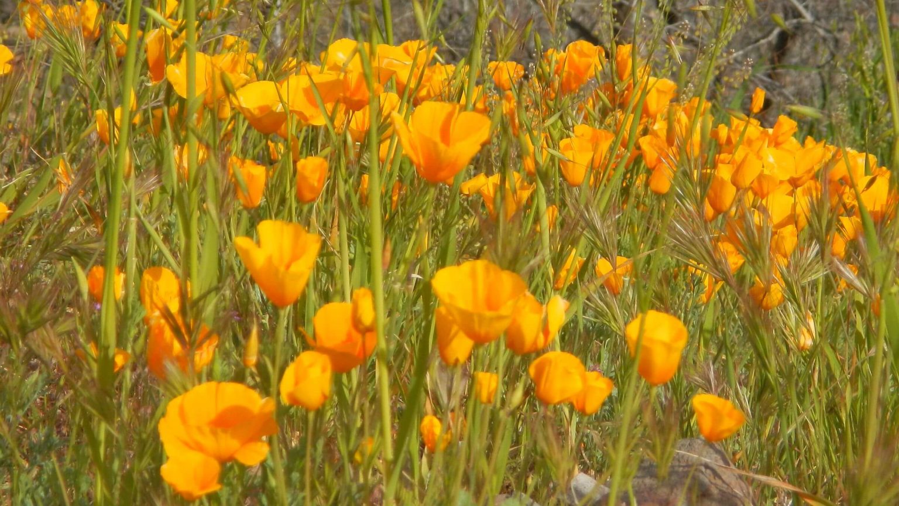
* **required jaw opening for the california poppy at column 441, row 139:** 1.6 inches
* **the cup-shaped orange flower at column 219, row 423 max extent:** 2.0 inches
